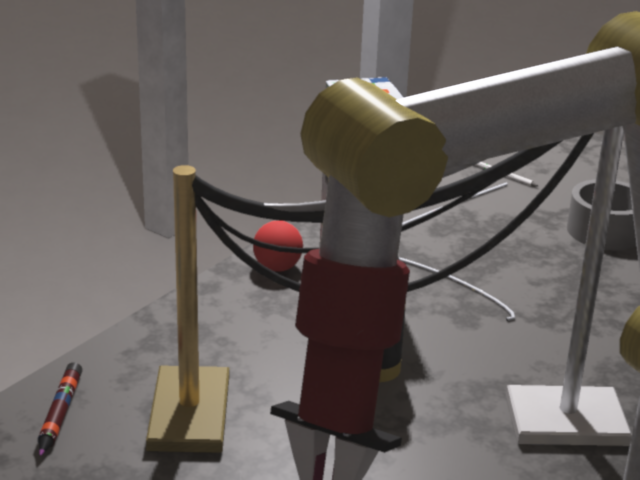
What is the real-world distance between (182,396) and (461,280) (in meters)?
0.387

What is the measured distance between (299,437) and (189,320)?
12.92 inches

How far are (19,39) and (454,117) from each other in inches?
161.24

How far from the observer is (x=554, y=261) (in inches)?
55.77

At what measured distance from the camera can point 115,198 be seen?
11.389ft

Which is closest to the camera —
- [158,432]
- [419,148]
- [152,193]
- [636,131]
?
[419,148]

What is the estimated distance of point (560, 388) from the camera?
3.841 feet

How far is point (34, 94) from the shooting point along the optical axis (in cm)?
411.7

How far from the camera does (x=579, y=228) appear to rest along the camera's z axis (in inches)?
57.24

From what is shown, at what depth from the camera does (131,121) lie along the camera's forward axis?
394.8 centimetres

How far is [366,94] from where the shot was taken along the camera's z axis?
0.731m

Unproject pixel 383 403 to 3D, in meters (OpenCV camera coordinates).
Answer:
(0.061, 0.156, 1.165)

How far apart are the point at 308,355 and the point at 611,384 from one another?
54.0 cm

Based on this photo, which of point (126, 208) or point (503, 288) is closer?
point (503, 288)

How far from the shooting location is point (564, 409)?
1.136 meters

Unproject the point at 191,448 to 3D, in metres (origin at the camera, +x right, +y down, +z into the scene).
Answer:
(-0.115, 0.186, 1.088)

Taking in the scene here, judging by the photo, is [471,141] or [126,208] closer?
[471,141]
